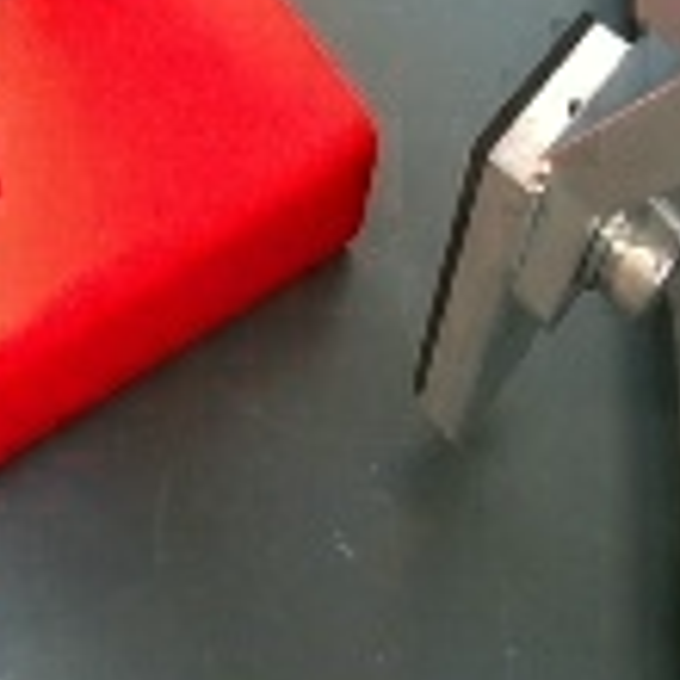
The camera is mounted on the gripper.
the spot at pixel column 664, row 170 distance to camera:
10.8 centimeters
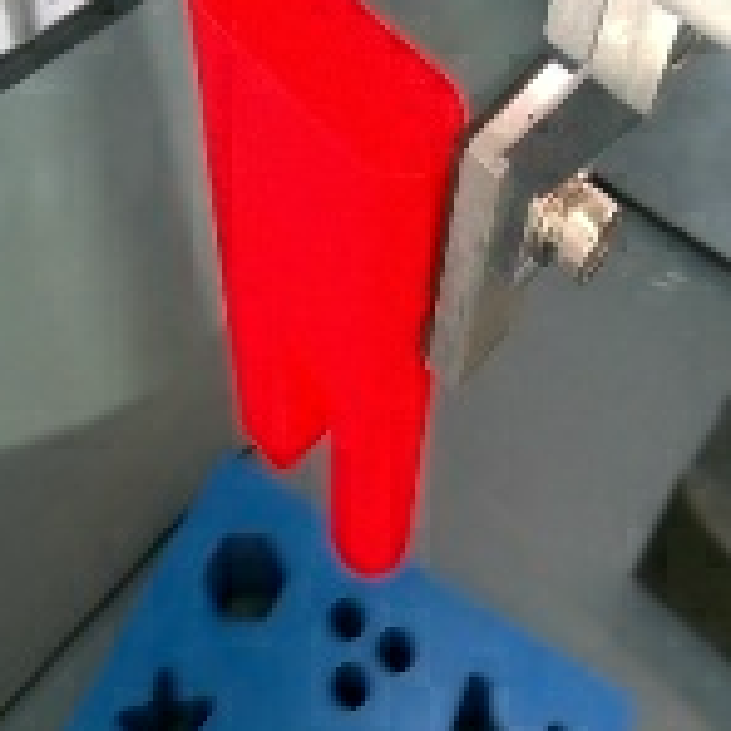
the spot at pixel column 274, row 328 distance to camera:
16.0 centimeters
